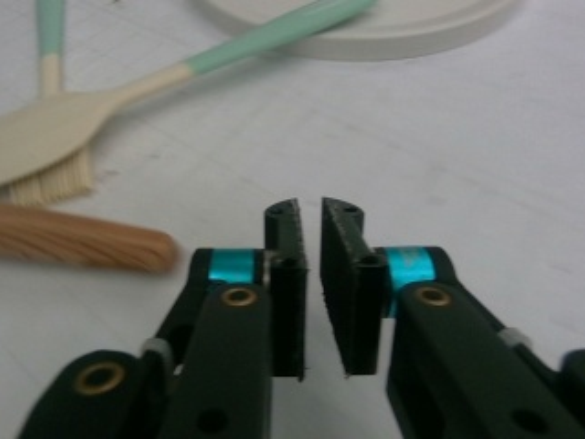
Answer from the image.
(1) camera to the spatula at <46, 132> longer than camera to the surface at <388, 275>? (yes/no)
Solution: yes
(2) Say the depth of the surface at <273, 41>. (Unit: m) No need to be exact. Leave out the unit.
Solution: 0.18
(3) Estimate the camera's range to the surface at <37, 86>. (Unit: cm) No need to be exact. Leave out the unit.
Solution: 19
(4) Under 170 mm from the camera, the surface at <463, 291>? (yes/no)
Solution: yes
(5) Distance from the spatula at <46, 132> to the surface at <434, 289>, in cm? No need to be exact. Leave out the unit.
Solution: 16
